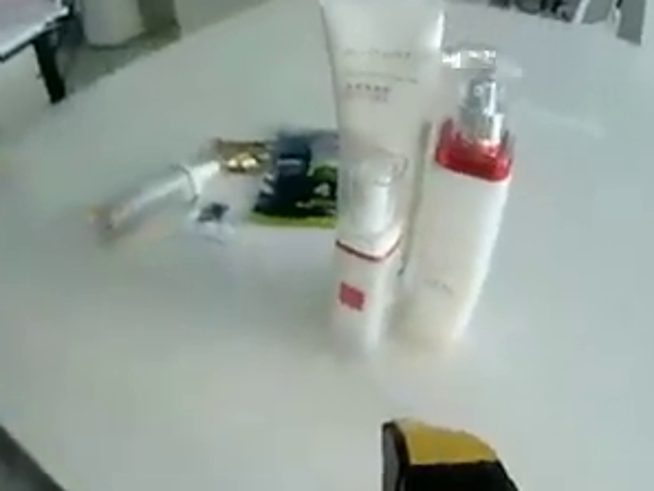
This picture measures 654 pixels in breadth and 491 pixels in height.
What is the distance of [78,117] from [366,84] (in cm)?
50.9

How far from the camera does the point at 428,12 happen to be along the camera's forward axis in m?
0.190

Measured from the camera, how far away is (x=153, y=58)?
74.4cm

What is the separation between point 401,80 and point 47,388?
0.886 feet

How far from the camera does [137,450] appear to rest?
22.1 centimetres

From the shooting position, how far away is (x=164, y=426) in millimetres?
234

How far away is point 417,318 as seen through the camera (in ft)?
0.902

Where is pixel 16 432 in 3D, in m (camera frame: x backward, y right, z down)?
(-0.216, -0.175, 0.117)

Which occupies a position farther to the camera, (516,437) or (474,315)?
(474,315)

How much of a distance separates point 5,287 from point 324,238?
0.261 metres

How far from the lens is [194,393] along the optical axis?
9.97 inches

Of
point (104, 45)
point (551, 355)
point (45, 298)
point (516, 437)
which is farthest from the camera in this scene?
point (104, 45)

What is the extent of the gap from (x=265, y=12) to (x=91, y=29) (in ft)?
10.098

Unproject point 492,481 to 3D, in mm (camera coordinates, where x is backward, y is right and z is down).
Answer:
(-87, 39, 49)

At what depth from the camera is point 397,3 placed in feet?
0.629

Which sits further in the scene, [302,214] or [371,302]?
[302,214]

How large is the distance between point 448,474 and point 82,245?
1.160 feet

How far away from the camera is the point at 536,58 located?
0.707 m

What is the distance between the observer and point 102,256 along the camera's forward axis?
1.119 feet

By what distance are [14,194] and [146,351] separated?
0.949 feet

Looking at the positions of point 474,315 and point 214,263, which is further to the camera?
point 214,263

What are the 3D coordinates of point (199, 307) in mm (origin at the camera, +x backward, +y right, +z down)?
(-304, -85, 42)

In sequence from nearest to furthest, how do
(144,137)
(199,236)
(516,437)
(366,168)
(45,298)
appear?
(366,168), (516,437), (45,298), (199,236), (144,137)
